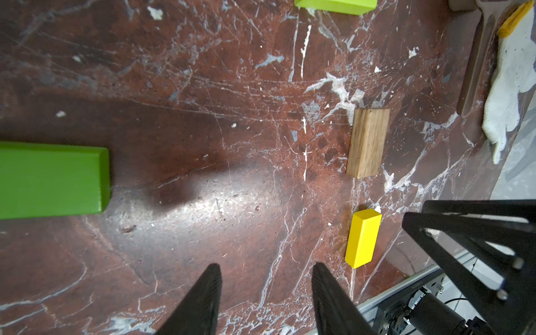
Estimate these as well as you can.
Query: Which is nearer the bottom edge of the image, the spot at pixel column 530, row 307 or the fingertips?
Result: the spot at pixel column 530, row 307
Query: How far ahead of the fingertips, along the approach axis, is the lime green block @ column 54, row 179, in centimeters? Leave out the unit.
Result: 1.0
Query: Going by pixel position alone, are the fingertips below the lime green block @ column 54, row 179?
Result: yes
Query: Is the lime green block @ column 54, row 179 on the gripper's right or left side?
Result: left
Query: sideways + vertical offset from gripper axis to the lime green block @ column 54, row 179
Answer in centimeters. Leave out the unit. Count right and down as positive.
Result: (-9.5, -4.6)
